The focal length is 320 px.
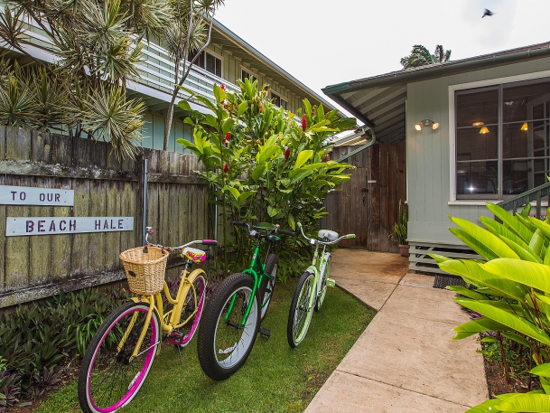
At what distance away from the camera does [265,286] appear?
2670 millimetres

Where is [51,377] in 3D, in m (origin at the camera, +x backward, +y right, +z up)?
(-1.94, -1.39, -1.05)

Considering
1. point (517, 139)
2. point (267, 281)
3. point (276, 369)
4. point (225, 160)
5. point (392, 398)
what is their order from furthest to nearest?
point (517, 139), point (225, 160), point (267, 281), point (276, 369), point (392, 398)

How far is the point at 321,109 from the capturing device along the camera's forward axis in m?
4.14

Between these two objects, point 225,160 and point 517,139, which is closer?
point 225,160

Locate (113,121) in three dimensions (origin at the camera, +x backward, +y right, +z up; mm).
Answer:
(-2564, -1339, 703)

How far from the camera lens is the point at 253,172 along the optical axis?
3261 mm

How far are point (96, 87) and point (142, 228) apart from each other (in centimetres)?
152

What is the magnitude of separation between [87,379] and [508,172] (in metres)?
5.18

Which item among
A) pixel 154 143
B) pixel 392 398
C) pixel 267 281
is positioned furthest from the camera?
pixel 154 143

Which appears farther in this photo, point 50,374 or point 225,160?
point 225,160

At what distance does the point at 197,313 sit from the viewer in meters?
2.63

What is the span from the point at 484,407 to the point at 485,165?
4314 mm

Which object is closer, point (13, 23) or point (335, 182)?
point (13, 23)

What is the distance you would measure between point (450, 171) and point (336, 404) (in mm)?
3895

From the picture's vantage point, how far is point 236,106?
388 centimetres

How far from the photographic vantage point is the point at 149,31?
3607mm

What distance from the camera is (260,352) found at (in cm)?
255

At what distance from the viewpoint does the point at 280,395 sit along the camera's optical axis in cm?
202

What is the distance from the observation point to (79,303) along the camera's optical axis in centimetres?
239

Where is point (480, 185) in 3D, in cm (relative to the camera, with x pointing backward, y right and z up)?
(-457, 292, 30)

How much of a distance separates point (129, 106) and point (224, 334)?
85.1 inches

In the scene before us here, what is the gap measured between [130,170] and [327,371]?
95.3 inches
